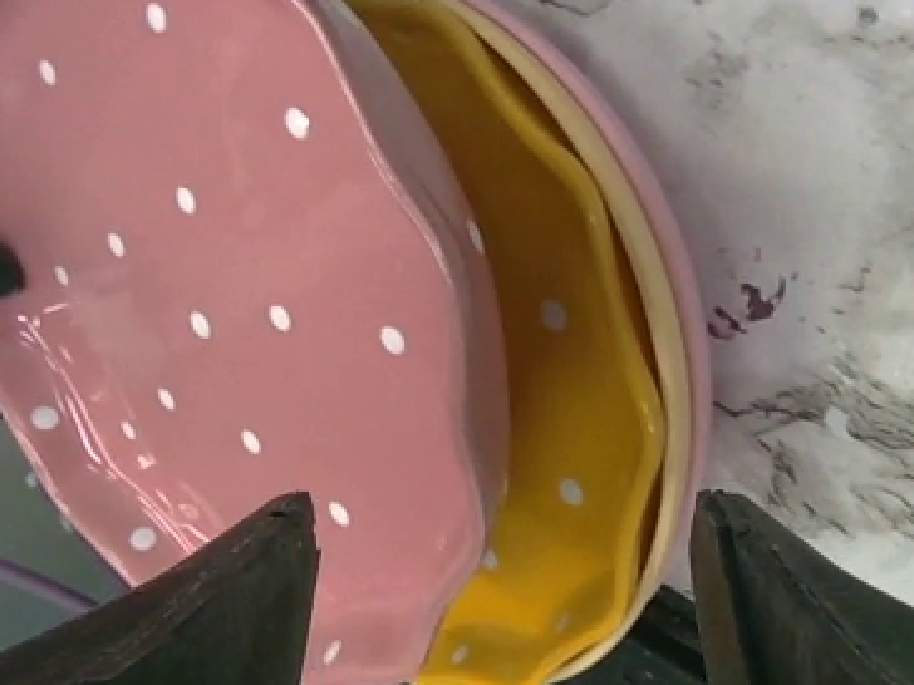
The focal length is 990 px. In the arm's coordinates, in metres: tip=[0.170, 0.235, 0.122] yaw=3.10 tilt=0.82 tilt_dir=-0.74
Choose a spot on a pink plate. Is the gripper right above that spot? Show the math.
Pink plate: at (252, 317)
Going straight down, the gripper lands at: (823, 329)
Gap right in the image ≈ -0.099 m
Gap up in the image ≈ 0.006 m
Image right, in the arm's axes = (cos(yaw), sin(yaw)) = (cos(3.10), sin(3.10)) = (-0.999, 0.042)
Image up, in the arm's axes = (-sin(yaw), cos(yaw)) = (-0.042, -0.999)
Move = gap right × image right + gap up × image up = -0.099 × (-0.999, 0.042) + 0.006 × (-0.042, -0.999) = (0.099, -0.010) m
Goal = tip + move = (0.170, 0.235) + (0.099, -0.010) = (0.269, 0.225) m
Distance to move = √(0.099² + (-0.010)²) = 0.100 m
Lined up (within 0.02 m)? 0.100 ≥ 0.02, so no
